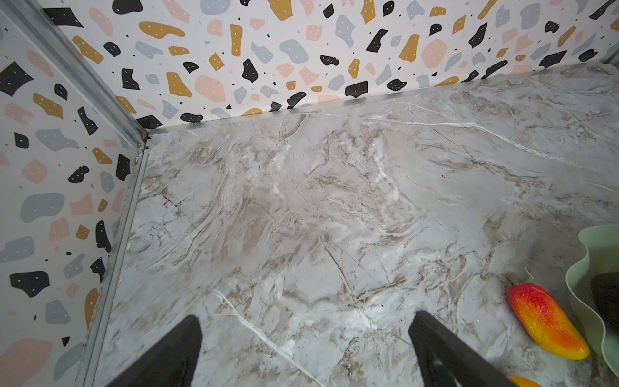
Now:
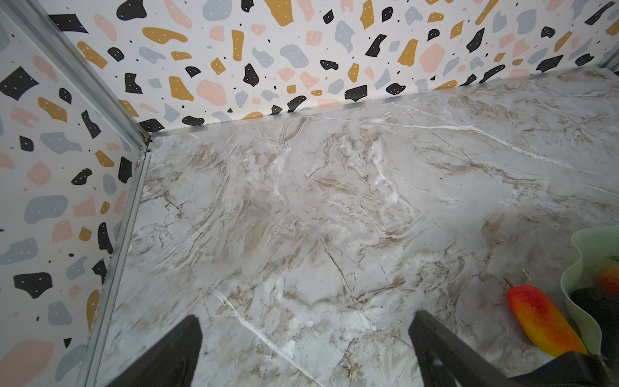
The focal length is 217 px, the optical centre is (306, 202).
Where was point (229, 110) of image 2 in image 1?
[228, 107]
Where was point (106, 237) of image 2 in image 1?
[104, 235]
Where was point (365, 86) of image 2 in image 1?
[365, 82]
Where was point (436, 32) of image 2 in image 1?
[438, 27]
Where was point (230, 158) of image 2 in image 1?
[228, 156]
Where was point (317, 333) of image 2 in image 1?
[316, 332]
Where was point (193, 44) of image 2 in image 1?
[190, 39]
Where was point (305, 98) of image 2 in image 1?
[304, 94]
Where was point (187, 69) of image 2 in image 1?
[184, 64]
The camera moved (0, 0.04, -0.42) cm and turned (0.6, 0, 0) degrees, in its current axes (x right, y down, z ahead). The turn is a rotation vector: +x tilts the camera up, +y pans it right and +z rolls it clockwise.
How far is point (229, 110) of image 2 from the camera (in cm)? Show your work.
Match in image 1: (228, 107)
Lens distortion: small, but non-square pixels can throw off triangulation
Depth by eye ≈ 51.3 cm
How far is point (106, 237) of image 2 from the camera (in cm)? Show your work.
Match in image 1: (104, 235)
Lens distortion: small
Without the rotation = (104, 235) rotated by (-0.6, 0, 0) degrees = (104, 237)
Parallax in x = 104 - 106 = -2 px, too small to triangulate
Depth by eye ≈ 41.1 cm
